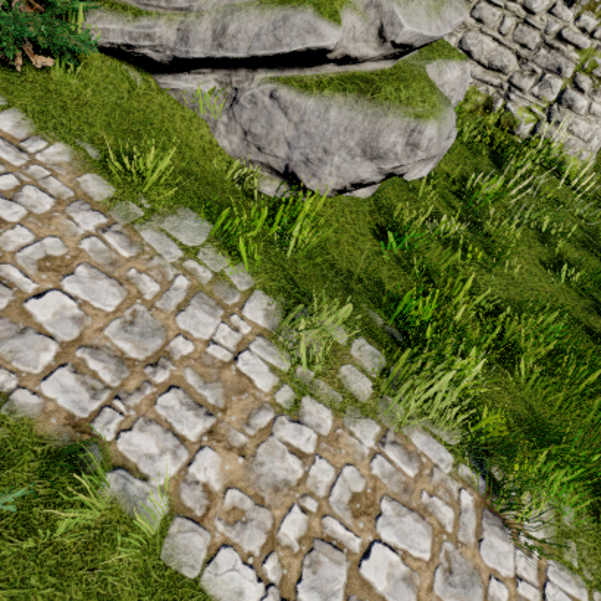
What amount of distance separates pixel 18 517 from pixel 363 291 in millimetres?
3692

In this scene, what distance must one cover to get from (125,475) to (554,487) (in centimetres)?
344

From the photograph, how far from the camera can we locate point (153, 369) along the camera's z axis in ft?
10.5

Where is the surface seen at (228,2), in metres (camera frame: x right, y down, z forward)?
(-0.71, -2.91, 4.39)

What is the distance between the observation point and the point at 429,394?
13.2 ft

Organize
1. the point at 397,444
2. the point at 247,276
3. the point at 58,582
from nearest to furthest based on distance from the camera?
the point at 58,582
the point at 397,444
the point at 247,276

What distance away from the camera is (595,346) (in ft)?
20.3

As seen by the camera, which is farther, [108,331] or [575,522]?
[575,522]

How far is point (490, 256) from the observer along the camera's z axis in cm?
631

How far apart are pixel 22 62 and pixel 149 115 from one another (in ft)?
4.20

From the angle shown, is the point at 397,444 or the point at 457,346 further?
the point at 457,346

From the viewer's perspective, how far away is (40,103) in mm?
4229

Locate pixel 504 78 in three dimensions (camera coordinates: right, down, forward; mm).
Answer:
(4143, -4562, 9699)

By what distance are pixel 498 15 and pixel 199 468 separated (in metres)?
10.1

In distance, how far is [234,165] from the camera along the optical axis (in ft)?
17.4

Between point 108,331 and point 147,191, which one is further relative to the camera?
point 147,191

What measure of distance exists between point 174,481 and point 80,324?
1232mm

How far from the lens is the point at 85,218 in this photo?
3.70 m

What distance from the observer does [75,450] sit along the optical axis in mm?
2497

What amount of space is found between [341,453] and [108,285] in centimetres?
212

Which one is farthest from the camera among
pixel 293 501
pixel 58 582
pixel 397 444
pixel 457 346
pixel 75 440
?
pixel 457 346

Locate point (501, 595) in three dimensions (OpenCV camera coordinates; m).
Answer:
(1.37, 2.02, 3.44)

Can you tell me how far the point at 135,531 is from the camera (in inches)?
103
